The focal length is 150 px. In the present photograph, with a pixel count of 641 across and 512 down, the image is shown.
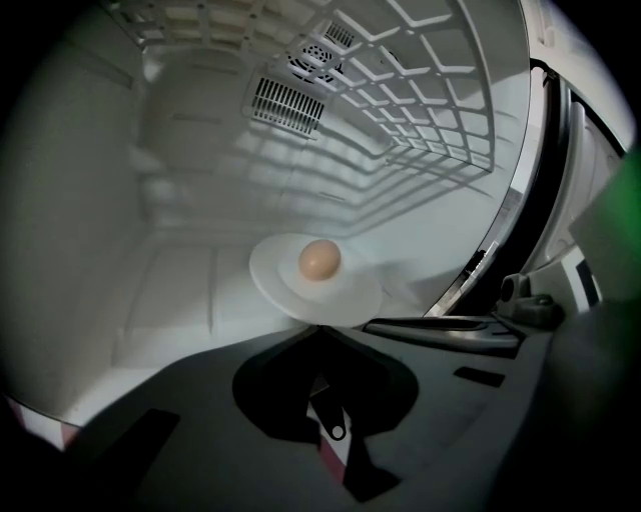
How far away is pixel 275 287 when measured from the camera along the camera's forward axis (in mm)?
128

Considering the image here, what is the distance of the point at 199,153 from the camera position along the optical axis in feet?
0.393

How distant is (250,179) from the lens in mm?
167

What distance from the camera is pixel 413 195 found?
193 mm

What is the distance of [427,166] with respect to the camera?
0.555 feet

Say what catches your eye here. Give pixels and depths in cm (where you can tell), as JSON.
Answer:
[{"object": "wire shelf", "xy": [420, 91]}, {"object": "vent grille", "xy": [284, 100]}, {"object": "white plate", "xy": [337, 295], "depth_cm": 14.2}, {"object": "brown egg", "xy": [318, 261], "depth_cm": 13.9}]

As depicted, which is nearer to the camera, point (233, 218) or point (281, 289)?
point (281, 289)

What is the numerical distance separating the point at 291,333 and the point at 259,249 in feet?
0.283

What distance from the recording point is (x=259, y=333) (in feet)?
0.314

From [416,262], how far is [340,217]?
14.9cm

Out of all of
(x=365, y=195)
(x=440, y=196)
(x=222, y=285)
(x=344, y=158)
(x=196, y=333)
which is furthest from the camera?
(x=365, y=195)

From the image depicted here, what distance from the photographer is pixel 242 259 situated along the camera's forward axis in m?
0.149

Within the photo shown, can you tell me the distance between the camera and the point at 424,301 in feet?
0.611

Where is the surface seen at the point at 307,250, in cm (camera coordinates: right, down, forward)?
(-1.1, -0.4, 14.2)

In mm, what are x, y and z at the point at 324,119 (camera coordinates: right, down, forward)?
(6, -181, 161)

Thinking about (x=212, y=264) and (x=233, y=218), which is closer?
(x=212, y=264)

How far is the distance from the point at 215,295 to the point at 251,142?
0.548 feet

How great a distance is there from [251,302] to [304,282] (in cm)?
5.0
